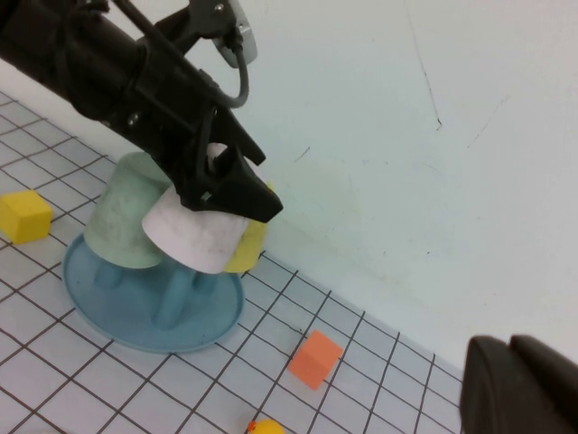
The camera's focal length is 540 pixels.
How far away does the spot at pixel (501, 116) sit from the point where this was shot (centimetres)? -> 44.7 centimetres
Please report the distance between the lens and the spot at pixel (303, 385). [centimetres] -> 47.7 centimetres
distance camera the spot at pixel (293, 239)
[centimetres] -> 57.4 centimetres
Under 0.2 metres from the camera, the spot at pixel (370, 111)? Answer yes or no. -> no
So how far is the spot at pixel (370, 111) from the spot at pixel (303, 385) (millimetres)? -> 248 millimetres
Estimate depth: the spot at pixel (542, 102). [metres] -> 0.432 metres
